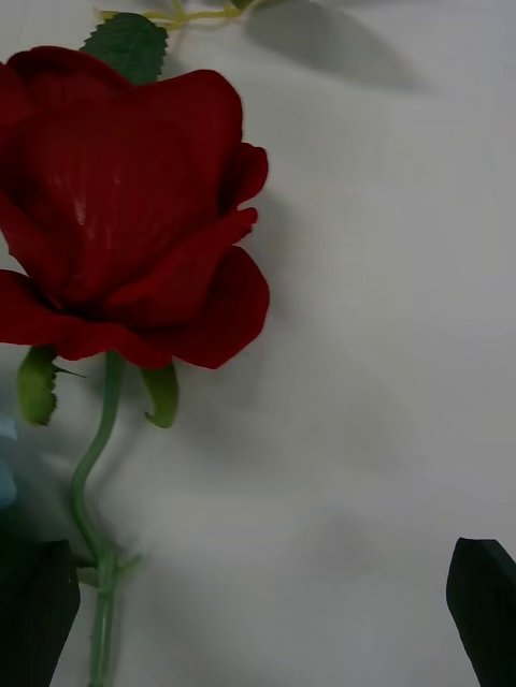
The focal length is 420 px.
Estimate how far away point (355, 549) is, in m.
0.131
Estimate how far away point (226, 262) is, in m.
0.130
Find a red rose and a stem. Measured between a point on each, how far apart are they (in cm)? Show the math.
Red rose: pixel (112, 213), depth ≈ 8.5 cm
Stem: pixel (104, 554), depth ≈ 13.9 cm
Offset in the image plane ≈ 9.8 cm
Depth offset = 13.9 - 8.5 = 5.4 cm
Straight-line distance = √(offset in the image plane² + depth offset²) = √(9.8² + 5.4²) = 11.2 cm
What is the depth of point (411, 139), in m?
0.137
